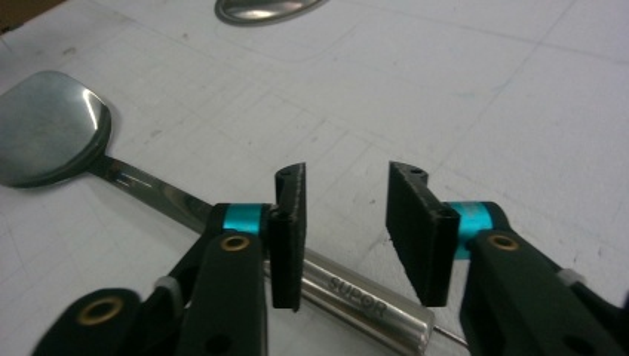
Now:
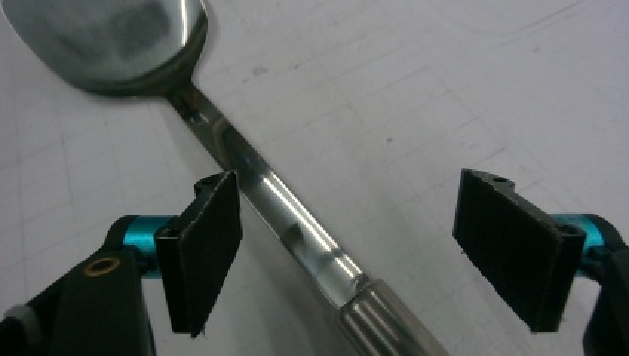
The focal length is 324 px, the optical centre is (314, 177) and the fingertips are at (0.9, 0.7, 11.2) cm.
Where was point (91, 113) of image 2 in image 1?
[30, 203]
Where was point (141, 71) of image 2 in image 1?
[65, 161]
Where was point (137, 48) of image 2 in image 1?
[58, 146]
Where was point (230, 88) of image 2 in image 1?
[136, 150]
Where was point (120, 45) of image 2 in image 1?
[45, 148]
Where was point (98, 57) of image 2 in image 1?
[29, 162]
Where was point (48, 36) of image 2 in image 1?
out of view
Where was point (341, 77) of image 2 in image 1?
[213, 117]
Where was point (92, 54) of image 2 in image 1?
[24, 162]
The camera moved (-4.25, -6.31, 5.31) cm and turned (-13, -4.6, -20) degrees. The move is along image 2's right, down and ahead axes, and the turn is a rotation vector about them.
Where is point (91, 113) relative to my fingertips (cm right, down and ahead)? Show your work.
Same point in image 1: (30, 203)
Lens distortion: small
Corrected for the turn = (30, 203) rotated by (13, 4.6, 20) degrees = (83, 39)
Parallax in y = 39 - 113 = -74 px
Pixels from centre = 39 - 177 = -138 px
Depth = (focal length * move down - pixels from centre * move ahead) / parallax = (324 * (-6.31) - (-138) * 5.31) / (-74) = (-2044.44 - (-732.78)) / (-74) = -1311.66 / (-74) = 17.7 cm
Right of the camera ~ -12.3 cm
Down from the camera ~ -3.6 cm
Offset = (right, down, depth) - fingertips = (-12.3, -3.6, 17.7) - (0.9, 0.7, 11.2) = (-13.2, -4.3, 6.5) cm
Between the fingers? no
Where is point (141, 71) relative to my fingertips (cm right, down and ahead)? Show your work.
Same point in image 1: (65, 161)
Lens distortion: small
Corrected for the turn = (65, 161) rotated by (13, 4.6, 20) degrees = (122, 7)
Parallax in y = 7 - 71 = -64 px
Pixels from centre = 7 - 177 = -170 px
Depth = (focal length * move down - pixels from centre * move ahead) / parallax = (324 * (-6.31) - (-170) * 5.31) / (-64) = (-2044.44 - (-902.7)) / (-64) = -1141.74 / (-64) = 17.8 cm
Right of the camera = (x - centre x) * depth / focal length = (141 - 314) * 17.8 / 324 = -9.5 cm
Down from the camera = (y - centre y) * depth / focal length = (71 - 177) * 17.8 / 324 = -5.8 cm
Offset = (right, down, depth) - fingertips = (-9.5, -5.8, 17.8) - (0.9, 0.7, 11.2) = (-10.4, -6.5, 6.6) cm
Between the fingers? no
